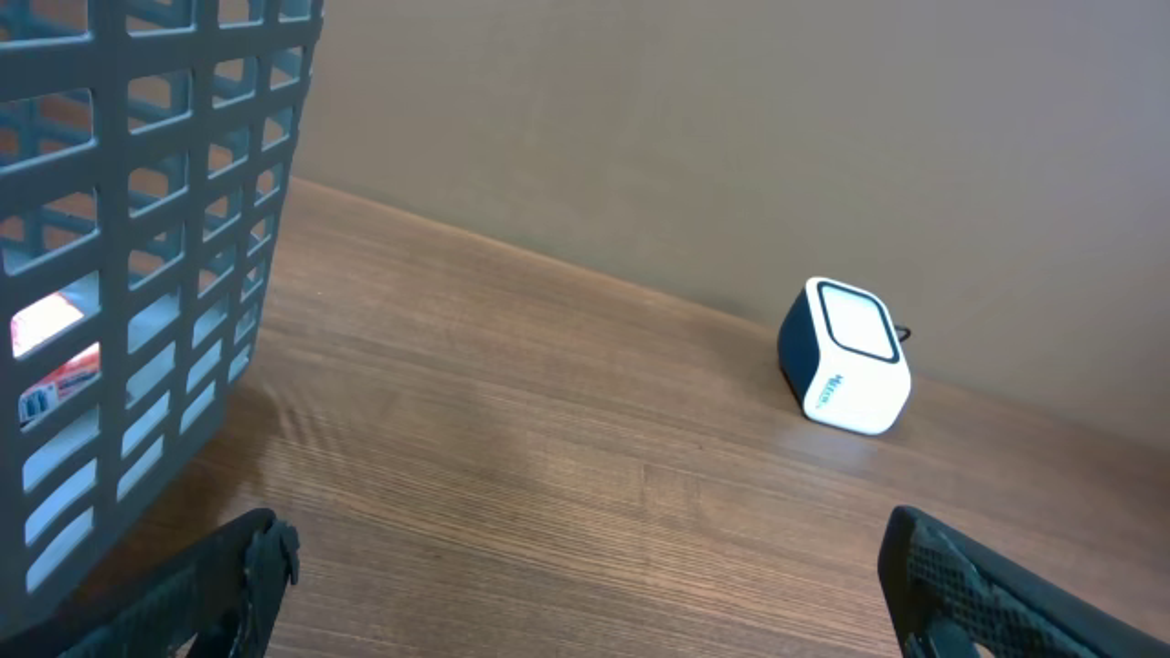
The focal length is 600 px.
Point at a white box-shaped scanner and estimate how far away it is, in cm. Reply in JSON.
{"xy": [843, 359], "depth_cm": 49.5}
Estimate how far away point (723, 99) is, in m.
0.562
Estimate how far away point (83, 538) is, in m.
0.184
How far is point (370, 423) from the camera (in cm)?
34.9
